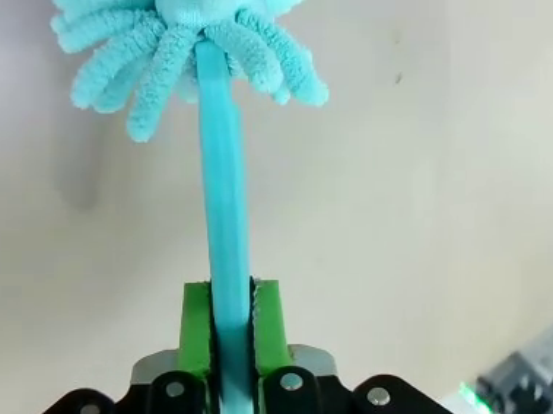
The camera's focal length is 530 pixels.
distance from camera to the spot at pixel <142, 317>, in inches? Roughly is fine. About 10 inches.
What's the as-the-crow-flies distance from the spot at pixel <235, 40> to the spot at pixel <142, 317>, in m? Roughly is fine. About 0.17 metres.
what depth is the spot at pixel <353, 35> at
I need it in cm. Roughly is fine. About 24 centimetres.
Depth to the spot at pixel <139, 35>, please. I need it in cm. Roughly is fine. About 12 centimetres.
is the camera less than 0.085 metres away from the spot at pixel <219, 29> No.
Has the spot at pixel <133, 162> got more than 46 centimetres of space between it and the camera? No.
